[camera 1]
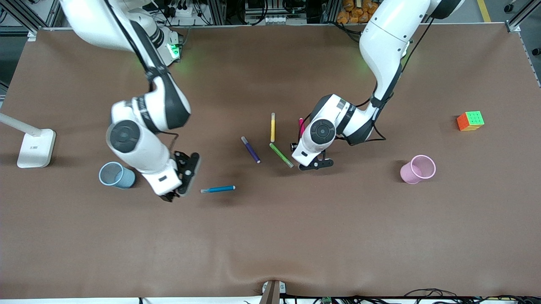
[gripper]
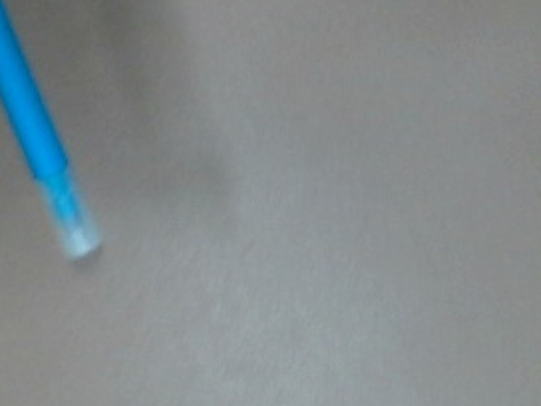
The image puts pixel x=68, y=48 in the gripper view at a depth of twelve inches.
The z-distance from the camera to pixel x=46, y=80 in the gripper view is twelve inches.
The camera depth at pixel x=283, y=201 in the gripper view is thirteen inches.
